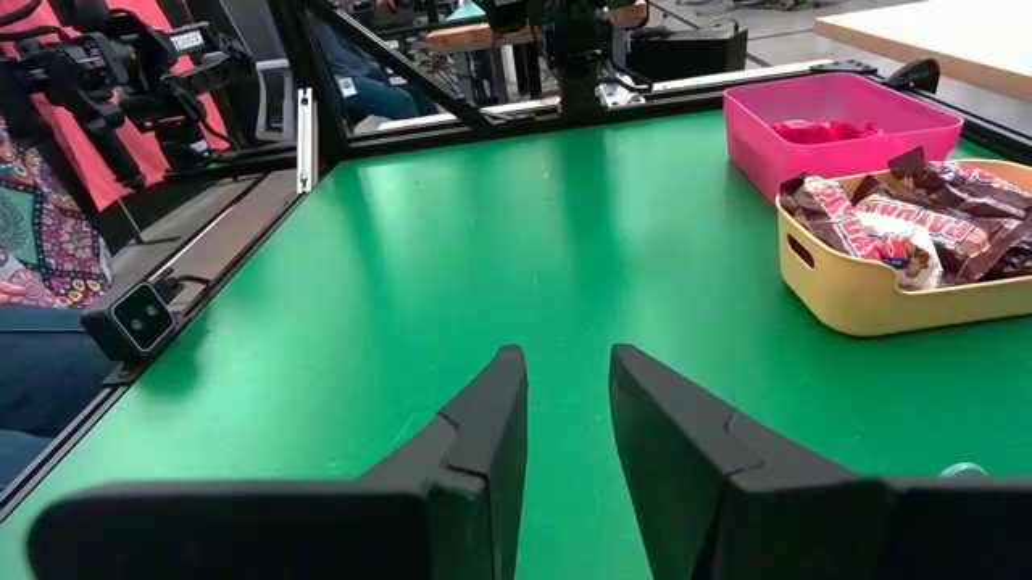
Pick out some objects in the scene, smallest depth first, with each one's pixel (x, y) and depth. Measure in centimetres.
- brown candy bag: [1016, 261], 27.9 cm
- brown candy bag: [968, 248], 28.0 cm
- yellow plastic bin: [855, 297], 28.5 cm
- brown candy bag: [973, 192], 30.4 cm
- brown candy bag: [819, 205], 30.8 cm
- black camera: [136, 323], 38.8 cm
- pink plastic bin: [766, 160], 44.3 cm
- red cloth: [798, 132], 46.8 cm

